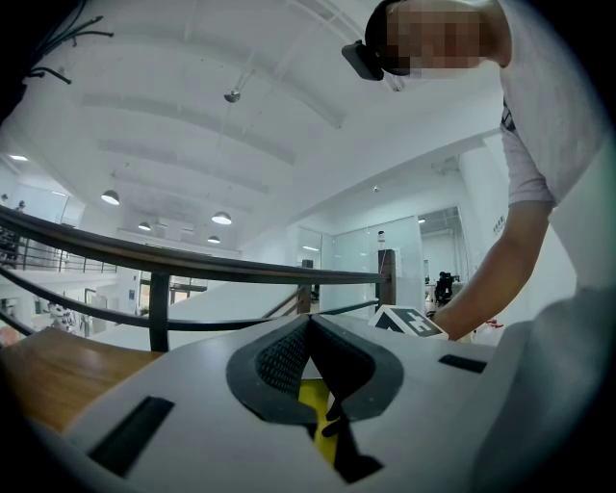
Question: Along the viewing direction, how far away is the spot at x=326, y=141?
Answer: about 290 cm

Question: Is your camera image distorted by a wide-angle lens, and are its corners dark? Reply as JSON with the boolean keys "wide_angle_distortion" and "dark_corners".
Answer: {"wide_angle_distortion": true, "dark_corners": true}

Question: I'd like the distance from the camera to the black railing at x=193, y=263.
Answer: about 37 cm

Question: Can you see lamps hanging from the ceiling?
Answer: Yes, there are several.

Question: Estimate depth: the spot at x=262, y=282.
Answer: about 52 cm

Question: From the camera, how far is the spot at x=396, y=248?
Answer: about 369 cm

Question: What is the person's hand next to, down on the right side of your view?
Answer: The person's hand is next to a white card or block with a black pattern on it.

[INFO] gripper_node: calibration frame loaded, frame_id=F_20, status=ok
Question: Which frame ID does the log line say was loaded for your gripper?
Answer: F_20

